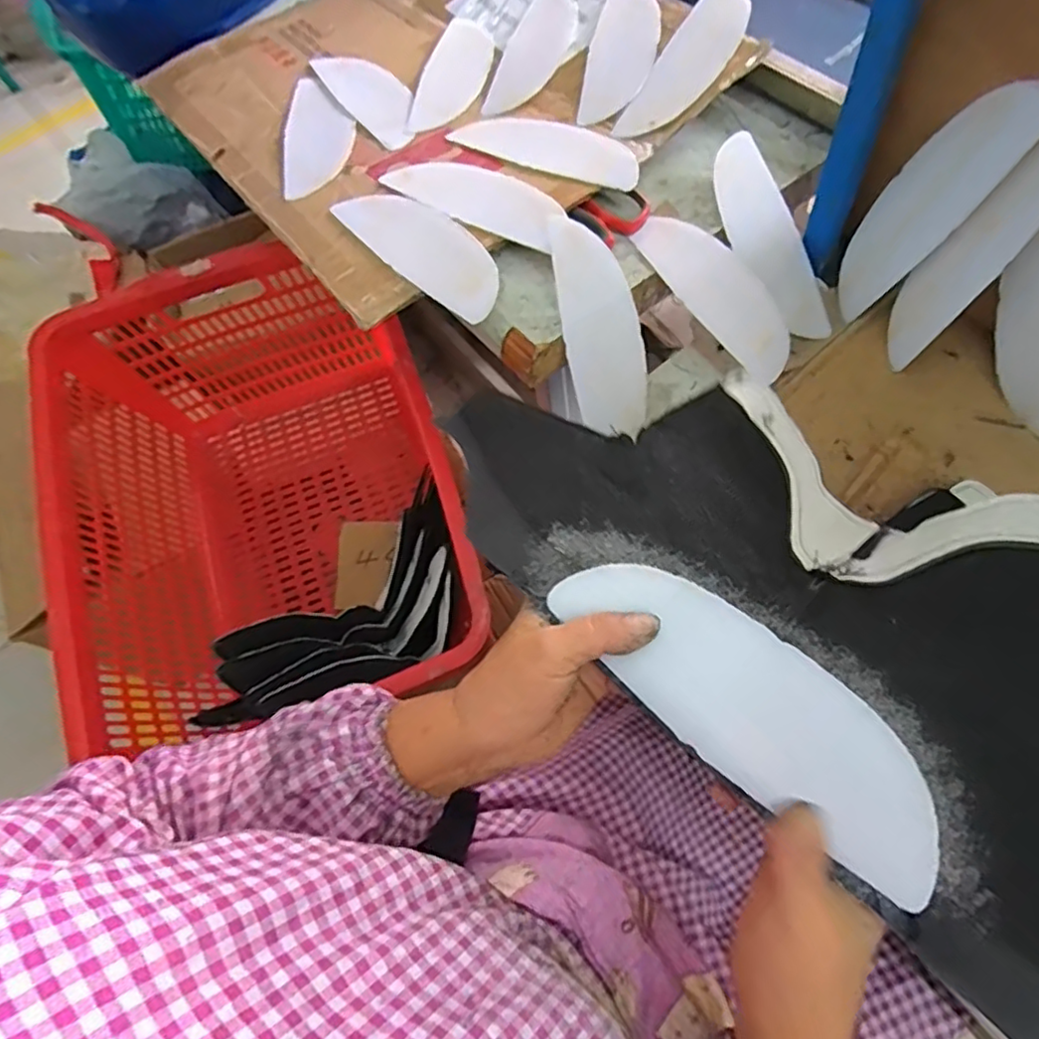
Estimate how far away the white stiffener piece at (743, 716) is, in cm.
30.1
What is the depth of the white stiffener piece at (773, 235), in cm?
59.5
